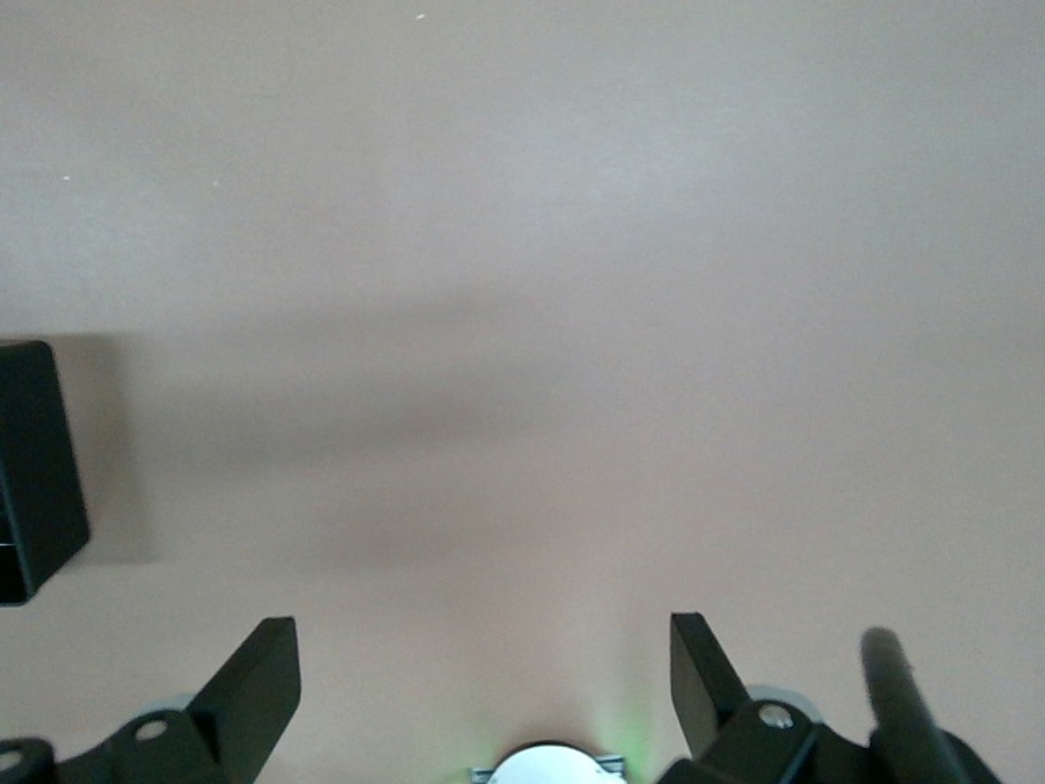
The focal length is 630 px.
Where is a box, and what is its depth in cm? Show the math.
Position in the image: (33, 474)
Edges: (45, 342), (45, 582)
Size in pixels = 582 - 342 = 240 px
Actual size ≈ 23.1 cm
Depth = focal length · actual size / size in pixels = 630 · 23.1 / 240 = 60.6 cm
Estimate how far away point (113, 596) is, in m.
0.696
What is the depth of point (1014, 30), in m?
0.556
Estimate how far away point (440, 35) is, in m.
0.555
